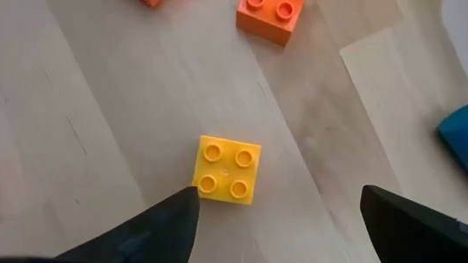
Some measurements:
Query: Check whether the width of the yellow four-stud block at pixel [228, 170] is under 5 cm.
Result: Yes.
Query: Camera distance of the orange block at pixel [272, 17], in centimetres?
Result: Roughly 14.9 cm.
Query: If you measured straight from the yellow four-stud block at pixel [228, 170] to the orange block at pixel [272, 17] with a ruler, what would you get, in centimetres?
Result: Roughly 8.3 cm.
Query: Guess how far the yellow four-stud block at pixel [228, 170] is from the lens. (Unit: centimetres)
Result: Roughly 14.6 cm.
